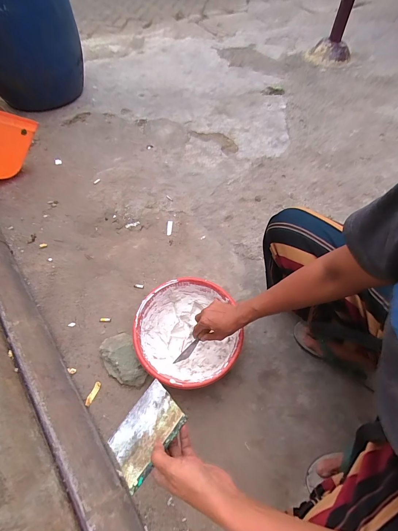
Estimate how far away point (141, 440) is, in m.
0.390
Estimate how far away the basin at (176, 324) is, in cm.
66.4
